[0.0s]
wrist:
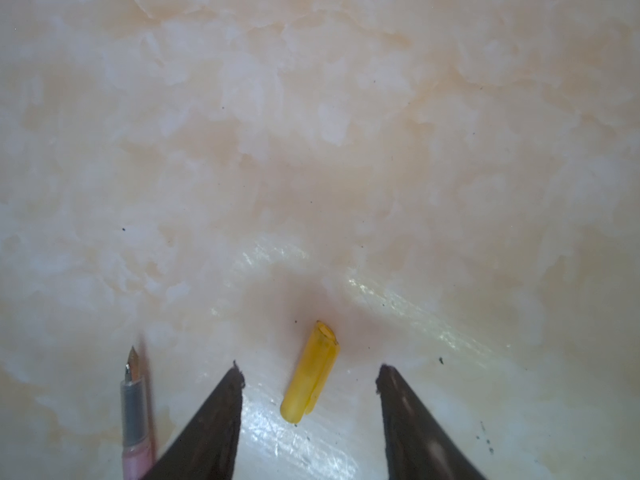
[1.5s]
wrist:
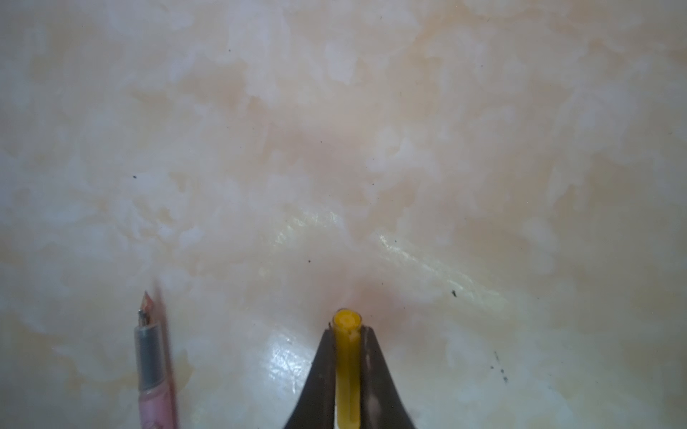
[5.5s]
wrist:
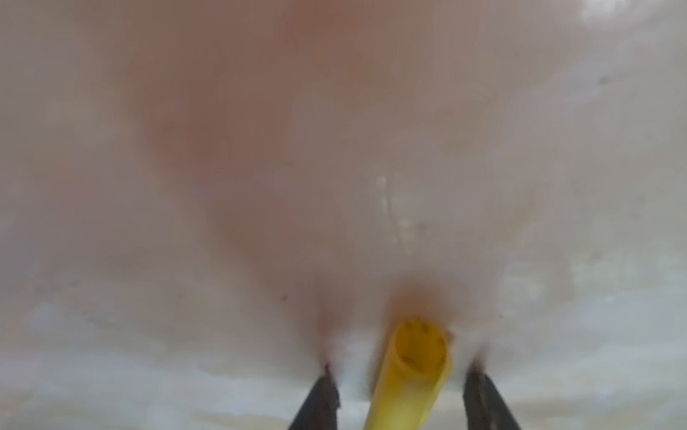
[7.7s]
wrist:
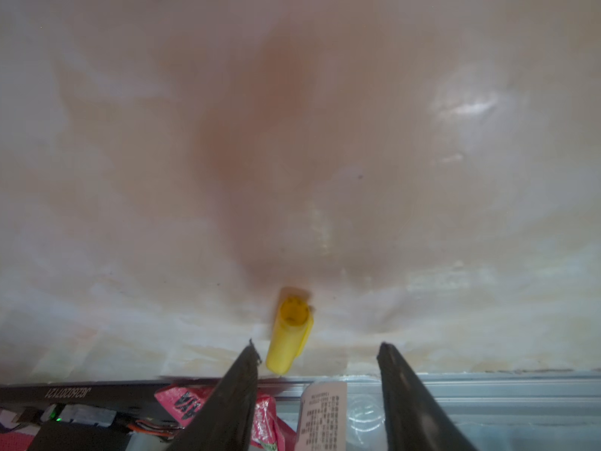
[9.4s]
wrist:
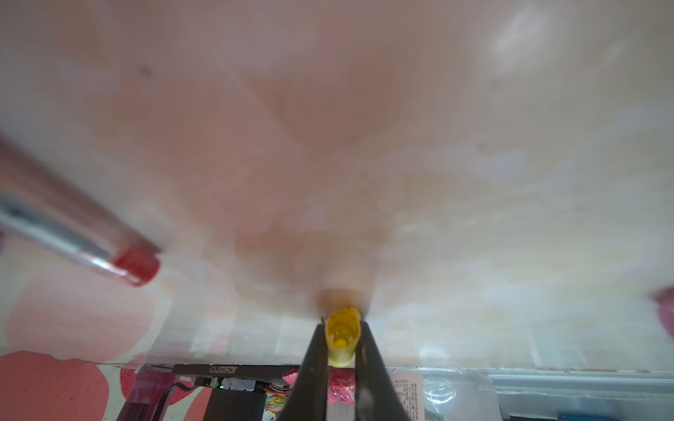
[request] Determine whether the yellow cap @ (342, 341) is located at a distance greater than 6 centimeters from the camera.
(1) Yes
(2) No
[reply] 1
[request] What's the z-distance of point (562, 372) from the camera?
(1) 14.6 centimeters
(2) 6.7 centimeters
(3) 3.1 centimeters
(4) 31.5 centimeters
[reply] 1
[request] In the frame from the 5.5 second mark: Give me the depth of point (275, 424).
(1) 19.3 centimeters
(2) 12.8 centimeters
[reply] 2
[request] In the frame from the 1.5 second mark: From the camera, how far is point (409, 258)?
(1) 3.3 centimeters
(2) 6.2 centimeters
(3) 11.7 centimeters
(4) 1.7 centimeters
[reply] 3
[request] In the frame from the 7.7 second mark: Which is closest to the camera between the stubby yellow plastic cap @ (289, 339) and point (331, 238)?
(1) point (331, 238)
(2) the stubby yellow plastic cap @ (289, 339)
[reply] 1
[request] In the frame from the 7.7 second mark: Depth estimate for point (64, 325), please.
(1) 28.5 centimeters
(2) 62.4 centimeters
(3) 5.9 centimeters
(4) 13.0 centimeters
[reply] 4
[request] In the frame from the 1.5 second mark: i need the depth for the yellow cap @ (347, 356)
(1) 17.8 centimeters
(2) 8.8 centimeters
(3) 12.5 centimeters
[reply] 2
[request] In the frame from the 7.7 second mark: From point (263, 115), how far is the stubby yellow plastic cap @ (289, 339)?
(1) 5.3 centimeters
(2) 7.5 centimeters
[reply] 2
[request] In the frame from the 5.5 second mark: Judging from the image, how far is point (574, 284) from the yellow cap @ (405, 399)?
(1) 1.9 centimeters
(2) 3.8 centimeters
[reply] 2
